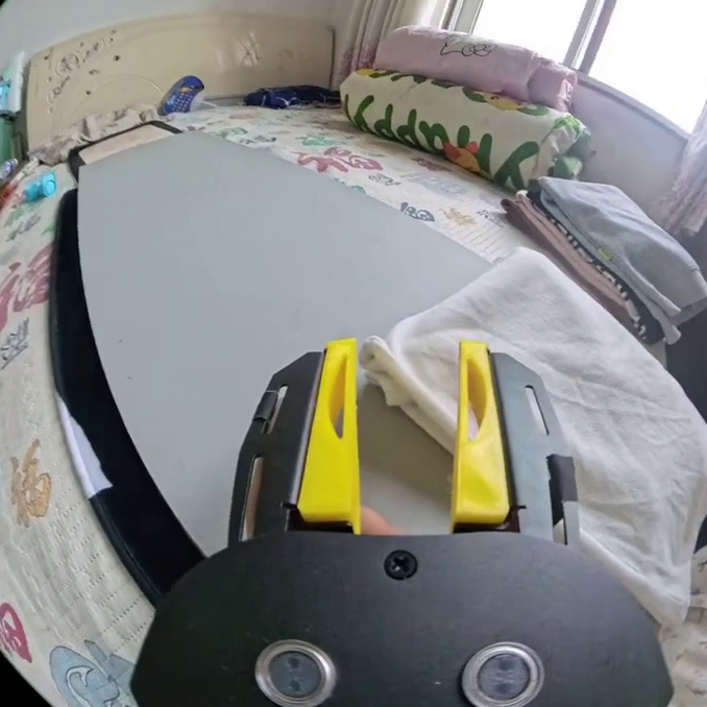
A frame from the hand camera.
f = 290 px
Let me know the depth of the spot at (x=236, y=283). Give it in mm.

467 millimeters

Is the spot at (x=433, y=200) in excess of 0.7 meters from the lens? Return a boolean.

True

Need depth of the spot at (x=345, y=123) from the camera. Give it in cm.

167.2 centimeters

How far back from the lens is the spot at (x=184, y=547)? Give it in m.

0.237 meters

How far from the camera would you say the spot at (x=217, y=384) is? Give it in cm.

35.1 centimeters

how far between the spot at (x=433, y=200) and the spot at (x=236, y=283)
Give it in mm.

689 millimeters

